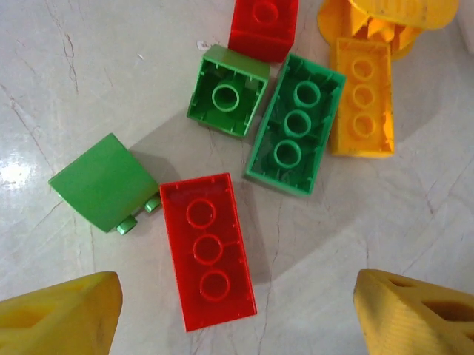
[request] If you widened the canvas to add room next to the red lego seen at x=203, y=225 on the side away from the yellow-orange lego seen at x=363, y=126, which edge would you extend, right or left?
(A) left (B) right
[reply] (A) left
[request] If you numbered the yellow-orange lego seen at x=363, y=126 and the red lego seen at x=203, y=225 from right to left, which would get number 1: the yellow-orange lego seen at x=363, y=126 or the red lego seen at x=203, y=225?
(A) the red lego (B) the yellow-orange lego
[reply] (B) the yellow-orange lego
[request] If the picture loses rows of pixels from its bottom, does the red lego seen at x=203, y=225 outlast the yellow-orange lego seen at x=363, y=126?
(A) yes (B) no
[reply] (B) no
